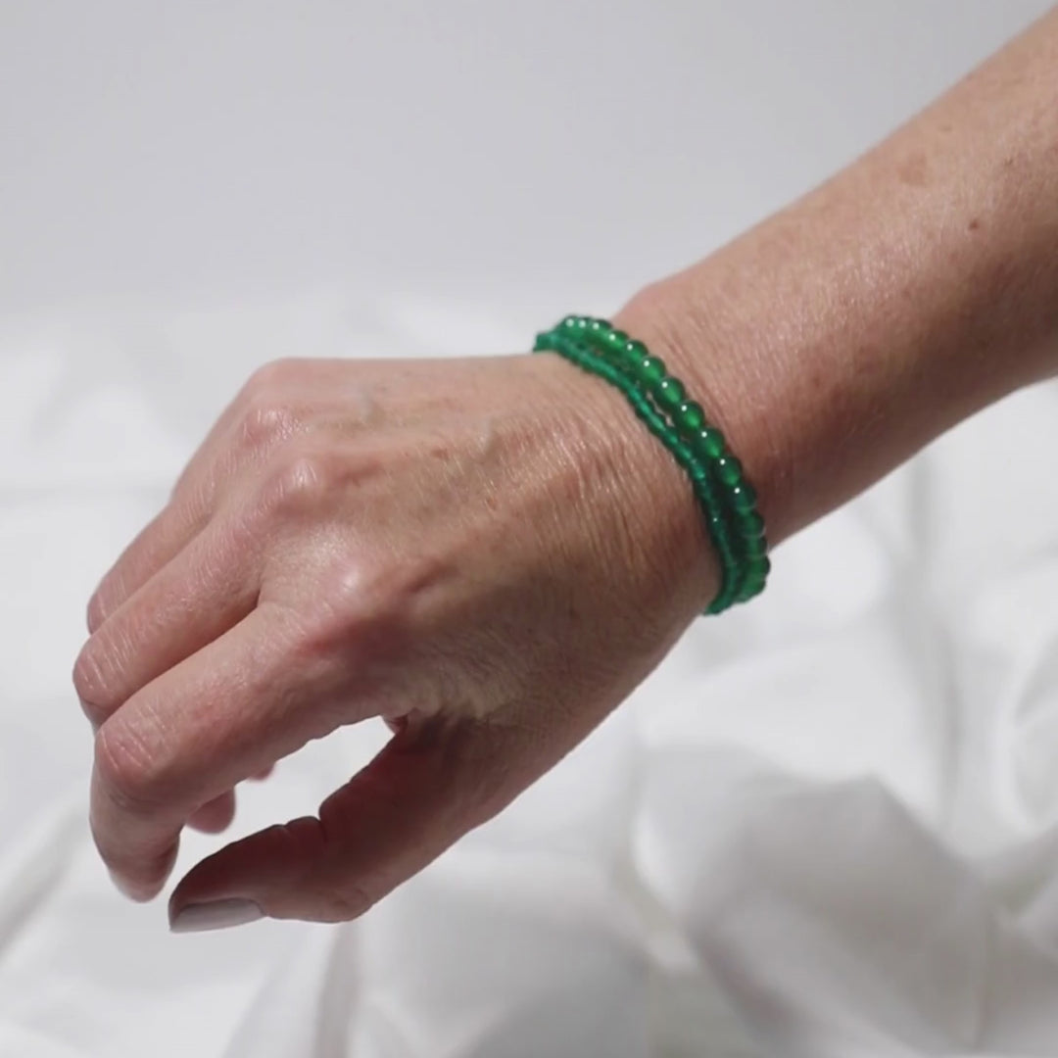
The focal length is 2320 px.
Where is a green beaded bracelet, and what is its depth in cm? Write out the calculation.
Location: (682, 444)
Edges: (586, 316), (766, 581)
Size in pixels = √((766 - 586)² + (581 - 316)²) = 320 px
Real size ≈ 6.2 cm
Distance from the camera = focal length · real size / size in pixels = 2320 · 6.2 / 320 = 45.0 cm
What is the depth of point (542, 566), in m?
0.428
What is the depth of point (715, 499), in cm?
44.6
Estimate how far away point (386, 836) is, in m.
0.432
